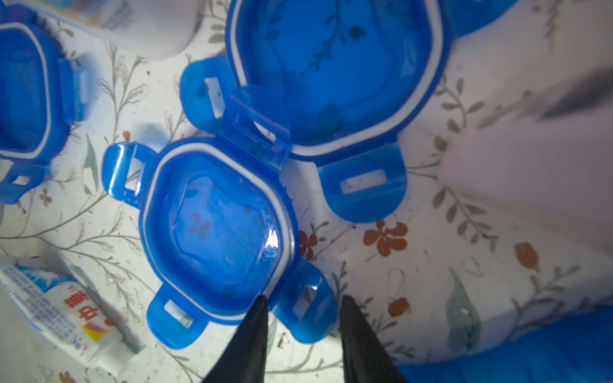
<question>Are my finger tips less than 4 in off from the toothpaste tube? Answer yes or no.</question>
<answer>No</answer>
